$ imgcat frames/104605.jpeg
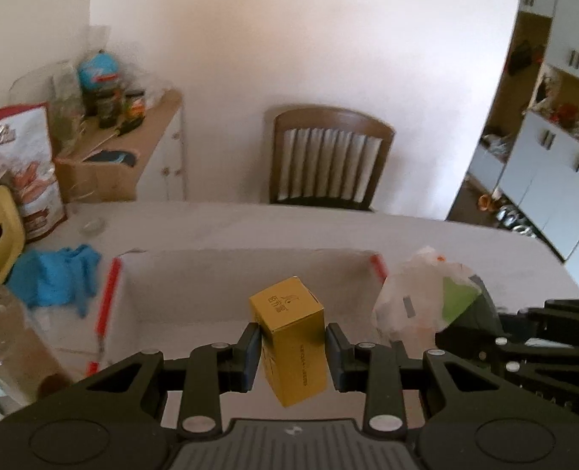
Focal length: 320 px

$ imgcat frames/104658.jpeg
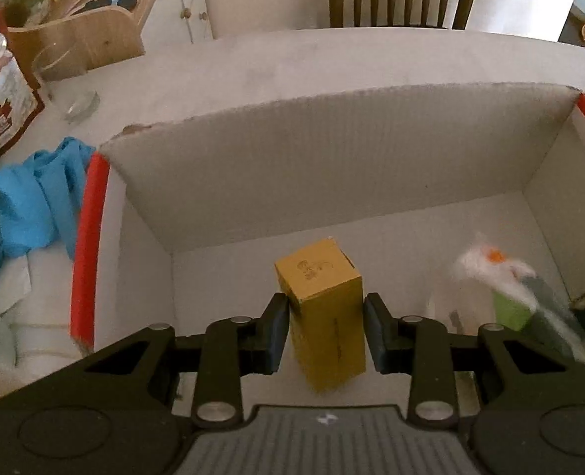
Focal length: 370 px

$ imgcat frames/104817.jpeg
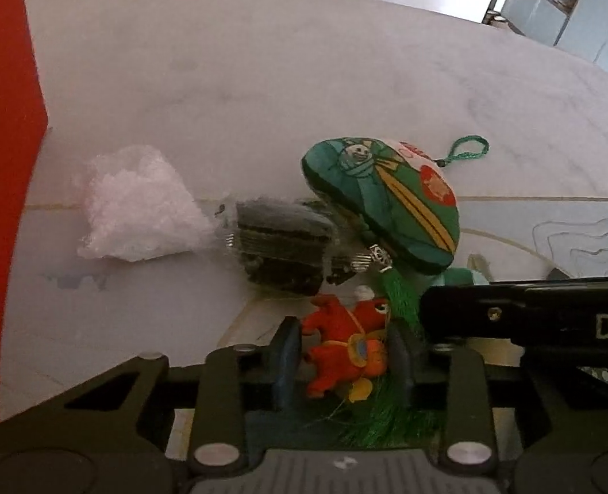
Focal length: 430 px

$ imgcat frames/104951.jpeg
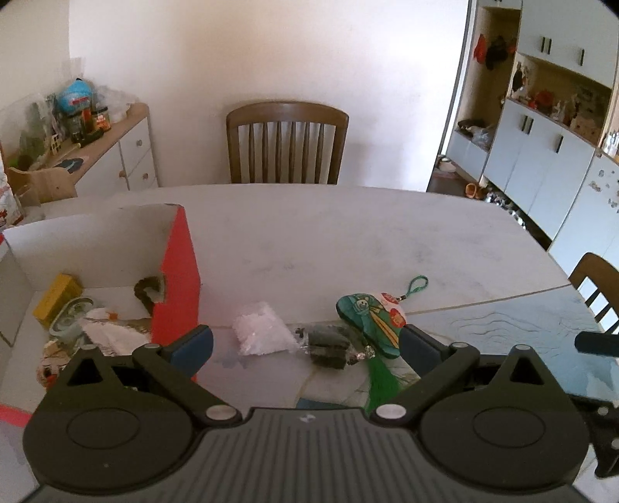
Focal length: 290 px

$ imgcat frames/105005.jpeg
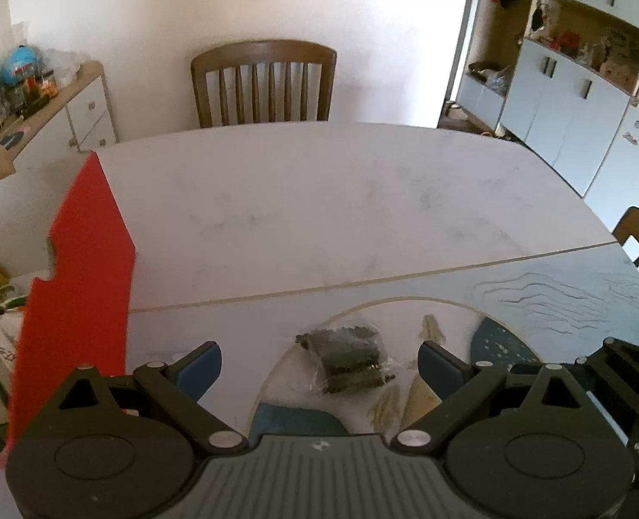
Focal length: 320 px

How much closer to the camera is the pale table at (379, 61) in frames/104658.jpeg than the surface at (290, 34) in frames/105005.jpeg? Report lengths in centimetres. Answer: 52 centimeters.
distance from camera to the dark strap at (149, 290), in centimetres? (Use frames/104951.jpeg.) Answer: Around 30 centimeters.
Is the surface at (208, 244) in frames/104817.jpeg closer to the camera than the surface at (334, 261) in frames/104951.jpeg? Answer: Yes.
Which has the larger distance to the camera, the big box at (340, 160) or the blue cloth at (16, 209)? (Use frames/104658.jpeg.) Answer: The blue cloth.
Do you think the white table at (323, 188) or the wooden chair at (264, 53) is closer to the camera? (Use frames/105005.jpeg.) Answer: The white table.
